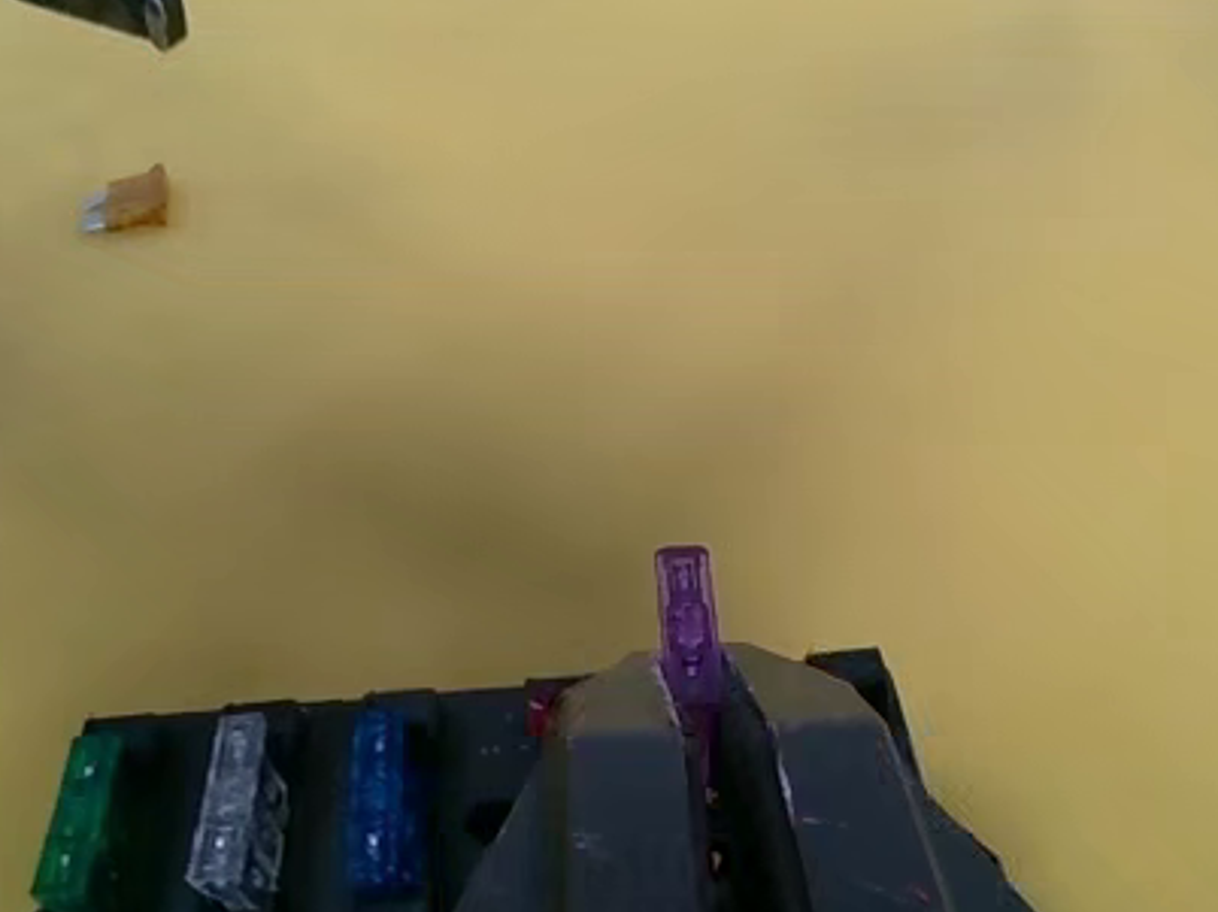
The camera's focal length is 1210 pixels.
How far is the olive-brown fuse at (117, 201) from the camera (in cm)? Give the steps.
True span ~ 1.9 cm
Endpoints: (85, 207), (169, 193)
Apparent span = sqrt((169 - 85)**2 + (207 - 193)**2) = 85 px
Distance = focal length * true span / apparent span = 1210 * 1.9 / 85 = 27.0 cm
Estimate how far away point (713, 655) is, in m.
0.095
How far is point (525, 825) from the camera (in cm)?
7.1
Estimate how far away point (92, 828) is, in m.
0.124
